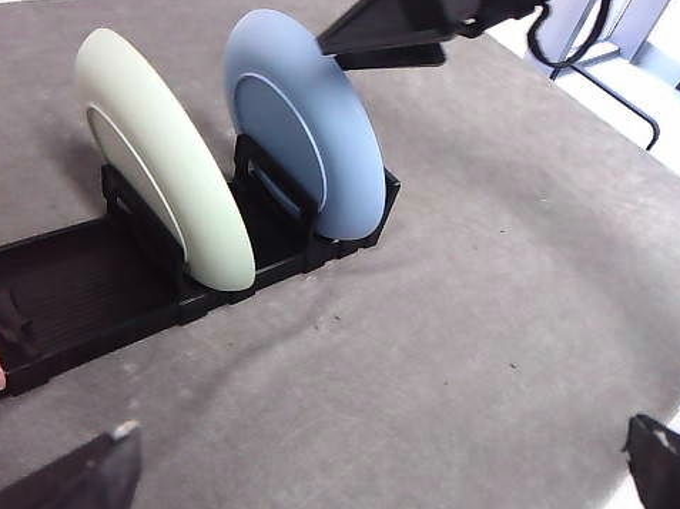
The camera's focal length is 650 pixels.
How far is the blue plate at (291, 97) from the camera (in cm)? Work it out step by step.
Physical size ~ 17.6 cm
Opposite edges: (233, 31), (381, 214)
Size in pixels = sqrt((381 - 233)**2 + (214 - 31)**2) = 235 px
Distance from the camera = focal length * physical size / size in pixels = 650 * 17.6 / 235 = 48.7 cm
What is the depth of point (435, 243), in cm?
66.9
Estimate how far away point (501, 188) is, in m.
0.77
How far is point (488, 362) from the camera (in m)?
0.58
